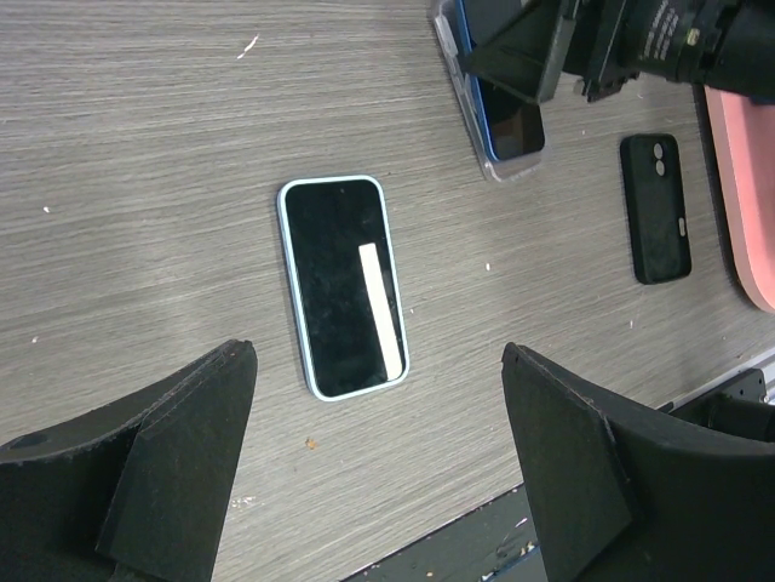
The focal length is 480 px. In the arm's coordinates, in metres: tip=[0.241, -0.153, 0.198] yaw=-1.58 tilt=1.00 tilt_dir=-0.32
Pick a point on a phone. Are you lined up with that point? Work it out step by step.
Phone: at (334, 229)
Spot straight below the gripper: (260, 335)
Offset right in the picture ≈ 0.046 m
Offset up in the picture ≈ 0.072 m
Picture right, in the arm's axes = (cos(yaw), sin(yaw)) = (cos(-1.58), sin(-1.58)) = (-0.009, -1.000)
Picture up, in the arm's axes = (-sin(yaw), cos(yaw)) = (1.000, -0.009)
Move = offset right * picture right + offset up * picture up = 0.046 * (-0.009, -1.000) + 0.072 * (1.000, -0.009) = (0.072, -0.047) m
New position = tip + move = (0.241, -0.153) + (0.072, -0.047) = (0.313, -0.200) m
Distance to move = sqrt(0.072^2 + (-0.047)^2) = 0.086 m
Lined up (within 0.02 m)? 0.086 >= 0.02, so no
